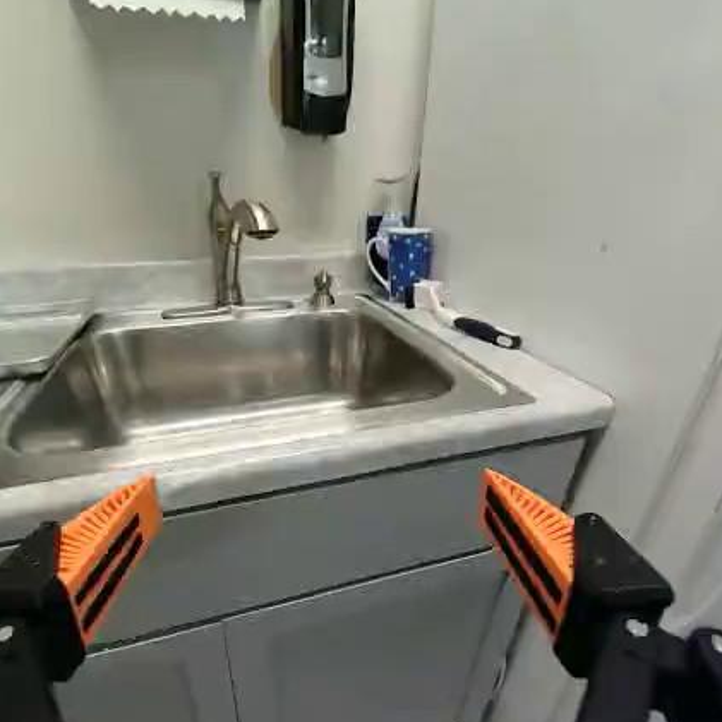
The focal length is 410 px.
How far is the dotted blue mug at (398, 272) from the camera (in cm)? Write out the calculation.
Physical span ≈ 14.3 cm
Endpoints: (398, 227), (398, 300)
Span in the image = 300 − 227 = 73 px
Distance = focal length × physical span / span in the image = 410 × 14.3 / 73 = 80.3 cm
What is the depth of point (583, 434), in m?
0.493
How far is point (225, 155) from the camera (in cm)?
79.8
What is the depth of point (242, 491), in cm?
38.6
